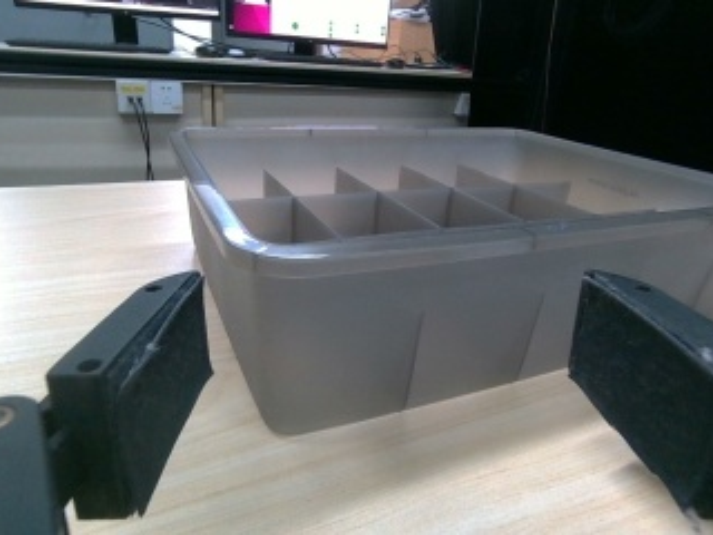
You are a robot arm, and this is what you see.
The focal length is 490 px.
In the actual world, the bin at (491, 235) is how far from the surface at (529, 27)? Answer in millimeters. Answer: 1351
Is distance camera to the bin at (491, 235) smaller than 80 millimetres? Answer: No
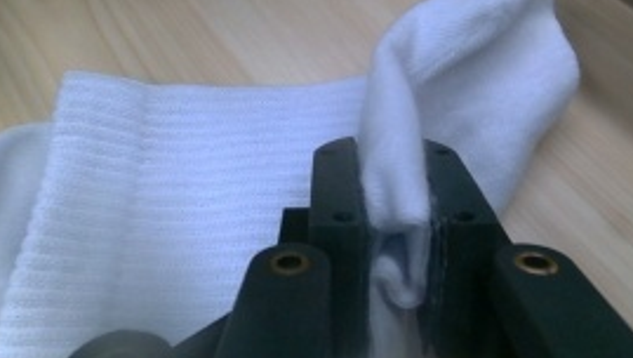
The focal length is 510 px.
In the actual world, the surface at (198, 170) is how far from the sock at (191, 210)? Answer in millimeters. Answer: 10
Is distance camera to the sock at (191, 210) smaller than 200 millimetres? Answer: Yes
